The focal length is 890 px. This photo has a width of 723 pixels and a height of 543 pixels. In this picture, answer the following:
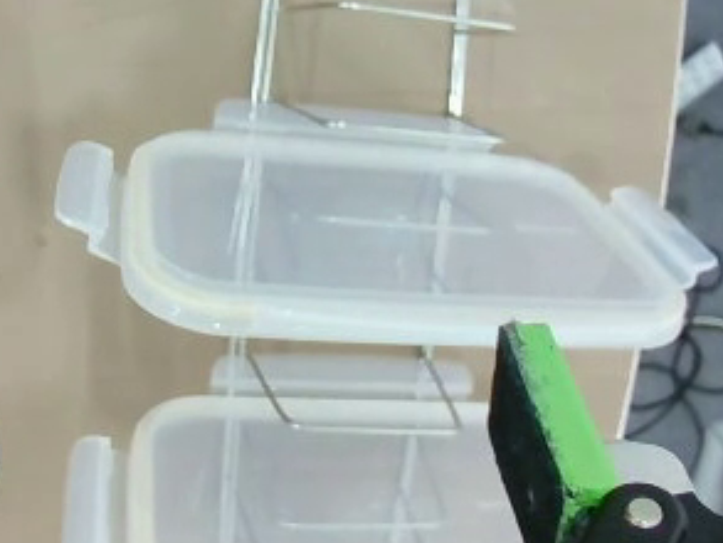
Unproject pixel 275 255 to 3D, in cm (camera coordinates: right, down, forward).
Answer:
(-2.6, -0.5, 26.8)

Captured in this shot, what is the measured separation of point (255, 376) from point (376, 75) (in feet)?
0.48

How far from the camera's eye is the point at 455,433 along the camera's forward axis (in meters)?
0.43

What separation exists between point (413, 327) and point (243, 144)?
0.423 ft

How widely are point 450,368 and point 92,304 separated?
17.2 cm

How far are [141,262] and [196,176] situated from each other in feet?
0.21

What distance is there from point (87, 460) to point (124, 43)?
174 millimetres

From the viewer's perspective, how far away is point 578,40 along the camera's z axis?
41.2 centimetres

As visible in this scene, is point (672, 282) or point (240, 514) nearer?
point (672, 282)

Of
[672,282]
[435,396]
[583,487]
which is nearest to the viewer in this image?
[583,487]

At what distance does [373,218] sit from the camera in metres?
0.30

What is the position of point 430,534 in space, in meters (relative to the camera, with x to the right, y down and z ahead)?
(0.029, 0.104, 0.348)

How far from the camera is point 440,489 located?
383 mm

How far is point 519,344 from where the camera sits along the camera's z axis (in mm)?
131

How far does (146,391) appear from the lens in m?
0.41

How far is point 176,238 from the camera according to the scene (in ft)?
0.87

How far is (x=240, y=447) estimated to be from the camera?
1.228 ft

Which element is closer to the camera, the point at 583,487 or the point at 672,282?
the point at 583,487

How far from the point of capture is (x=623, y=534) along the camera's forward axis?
9.6 centimetres

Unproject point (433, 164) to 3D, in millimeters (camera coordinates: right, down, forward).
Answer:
(29, -43, 365)

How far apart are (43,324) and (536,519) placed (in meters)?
0.32

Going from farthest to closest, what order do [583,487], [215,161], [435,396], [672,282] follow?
[435,396]
[215,161]
[672,282]
[583,487]
